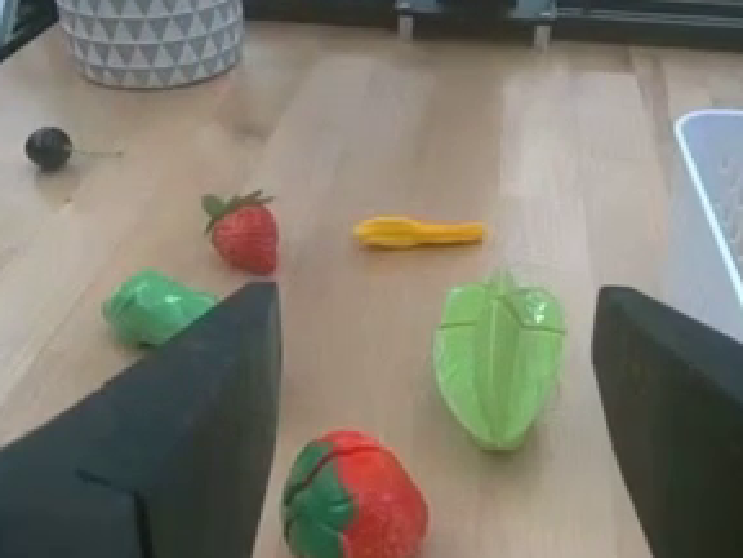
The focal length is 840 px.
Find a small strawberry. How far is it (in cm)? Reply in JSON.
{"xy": [241, 226], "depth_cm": 39.8}
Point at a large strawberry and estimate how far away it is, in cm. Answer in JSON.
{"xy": [349, 507], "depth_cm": 24.9}
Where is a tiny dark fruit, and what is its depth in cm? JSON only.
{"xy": [45, 143], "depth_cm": 48.1}
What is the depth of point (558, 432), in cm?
32.4
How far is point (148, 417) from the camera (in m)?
0.070
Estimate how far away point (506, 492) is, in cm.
30.0
